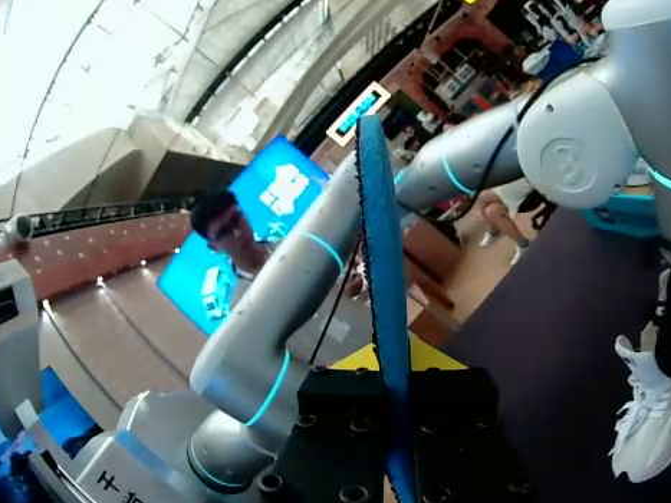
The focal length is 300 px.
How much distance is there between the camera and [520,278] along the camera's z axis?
0.78 metres

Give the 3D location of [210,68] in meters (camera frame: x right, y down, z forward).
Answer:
(-2.437, -3.140, 4.401)

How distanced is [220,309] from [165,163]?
4267 millimetres

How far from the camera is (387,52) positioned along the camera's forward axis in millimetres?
5946

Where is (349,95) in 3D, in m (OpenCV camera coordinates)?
(0.212, -3.635, 6.450)

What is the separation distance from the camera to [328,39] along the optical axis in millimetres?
5195

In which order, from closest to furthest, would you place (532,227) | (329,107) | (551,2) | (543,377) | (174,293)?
(543,377), (174,293), (532,227), (551,2), (329,107)

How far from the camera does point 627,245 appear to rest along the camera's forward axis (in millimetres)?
439

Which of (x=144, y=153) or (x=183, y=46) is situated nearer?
(x=183, y=46)

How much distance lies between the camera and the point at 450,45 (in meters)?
5.19

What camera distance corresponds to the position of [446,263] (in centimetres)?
308.7

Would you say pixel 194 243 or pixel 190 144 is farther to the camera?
pixel 190 144

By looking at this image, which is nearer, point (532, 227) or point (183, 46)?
point (532, 227)

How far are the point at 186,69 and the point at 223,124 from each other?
1.63m

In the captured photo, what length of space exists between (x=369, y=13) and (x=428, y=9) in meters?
1.61

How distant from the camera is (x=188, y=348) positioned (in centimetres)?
278.4

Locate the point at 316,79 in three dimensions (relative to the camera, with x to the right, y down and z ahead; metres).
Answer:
(-0.537, -3.537, 5.614)

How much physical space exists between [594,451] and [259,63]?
651.2 centimetres

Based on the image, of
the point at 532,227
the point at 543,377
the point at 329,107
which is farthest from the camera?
the point at 329,107

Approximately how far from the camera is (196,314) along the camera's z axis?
1.42m

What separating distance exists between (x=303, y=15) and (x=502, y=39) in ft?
13.63

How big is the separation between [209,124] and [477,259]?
5.45m

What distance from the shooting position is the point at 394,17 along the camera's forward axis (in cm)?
528.2
